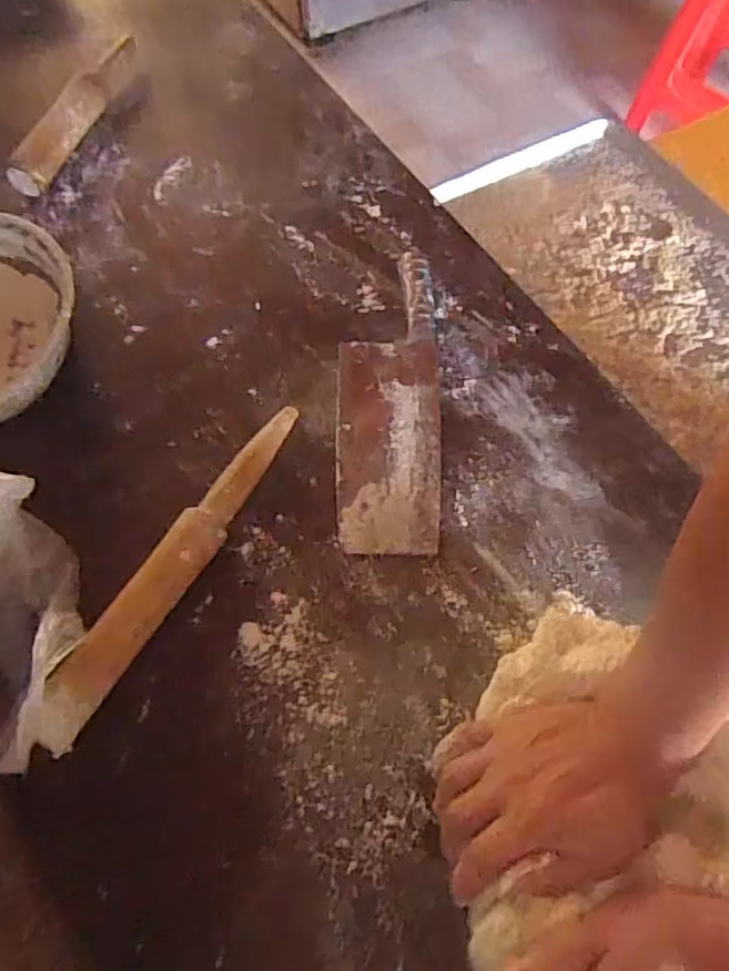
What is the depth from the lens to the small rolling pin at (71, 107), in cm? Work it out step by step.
Edge pixels: (135, 40), (14, 189)
Physical size across the view ≈ 20.9 cm
Size in the image = sqrt((135 - 14)^2 + (189 - 40)^2) = 192 px
Focal length ≈ 670 px
Distance from the camera = focal length * physical size / size in the image = 670 * 20.9 / 192 = 72.9 cm
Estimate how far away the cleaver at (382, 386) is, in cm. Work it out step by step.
Edge pixels: (403, 252), (403, 556)
Physical size across the view ≈ 26.6 cm
Size in the image = 556 - 252 = 304 px
Distance from the camera = focal length * physical size / size in the image = 670 * 26.6 / 304 = 58.6 cm
